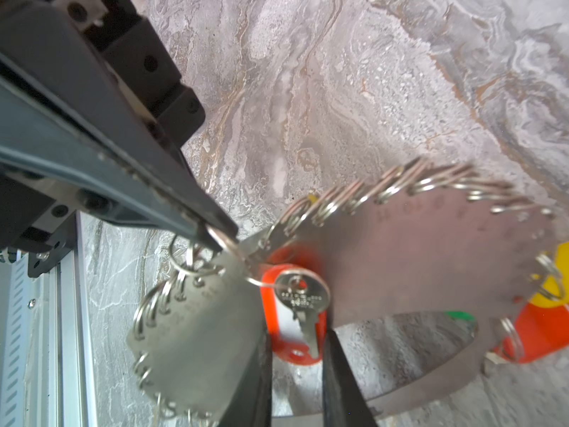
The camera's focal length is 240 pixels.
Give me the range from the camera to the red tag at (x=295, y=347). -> 9.1 centimeters.
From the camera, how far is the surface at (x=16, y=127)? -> 6.4 centimeters.
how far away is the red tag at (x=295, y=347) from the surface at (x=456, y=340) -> 8.9 centimeters.
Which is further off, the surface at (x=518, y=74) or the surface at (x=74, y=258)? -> The surface at (x=74, y=258).
